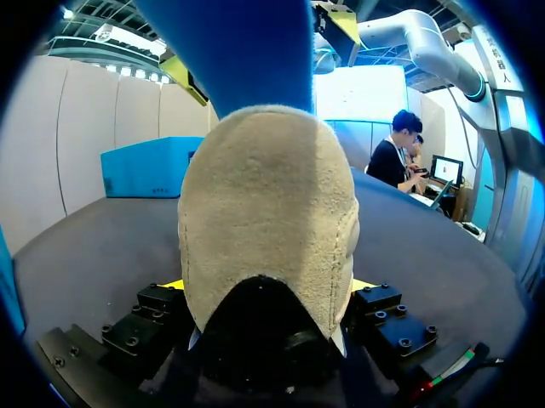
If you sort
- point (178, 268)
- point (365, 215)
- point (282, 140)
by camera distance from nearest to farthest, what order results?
point (282, 140) < point (178, 268) < point (365, 215)

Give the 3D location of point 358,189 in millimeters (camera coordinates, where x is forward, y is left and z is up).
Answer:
(470, -250, 53)

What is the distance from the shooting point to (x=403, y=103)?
1135mm

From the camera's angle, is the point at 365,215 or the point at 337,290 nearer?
the point at 337,290

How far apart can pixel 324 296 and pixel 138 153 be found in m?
0.467

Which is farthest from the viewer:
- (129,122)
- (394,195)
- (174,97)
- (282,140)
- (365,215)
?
(174,97)

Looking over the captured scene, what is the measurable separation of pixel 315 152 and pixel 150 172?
0.427 m

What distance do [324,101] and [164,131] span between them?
2.123 m

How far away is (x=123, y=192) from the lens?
0.376 meters

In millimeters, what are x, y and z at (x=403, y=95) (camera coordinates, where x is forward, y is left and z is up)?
(1094, -1254, 1068)

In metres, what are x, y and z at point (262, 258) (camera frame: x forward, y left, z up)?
(0.055, 0.002, -0.016)

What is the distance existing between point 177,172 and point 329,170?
400 mm

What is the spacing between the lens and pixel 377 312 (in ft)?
0.182

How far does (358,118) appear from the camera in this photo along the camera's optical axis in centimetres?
152.6

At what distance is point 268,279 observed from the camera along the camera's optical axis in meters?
0.054

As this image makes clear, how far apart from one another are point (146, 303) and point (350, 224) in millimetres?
92

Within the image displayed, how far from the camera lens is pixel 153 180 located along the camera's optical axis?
0.359 metres

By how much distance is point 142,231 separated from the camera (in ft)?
0.718

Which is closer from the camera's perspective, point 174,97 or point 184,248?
point 184,248

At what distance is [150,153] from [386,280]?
0.477 metres

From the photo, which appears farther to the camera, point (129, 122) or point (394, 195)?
point (129, 122)

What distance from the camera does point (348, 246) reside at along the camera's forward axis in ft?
0.199

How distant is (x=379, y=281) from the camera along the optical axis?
0.451 feet
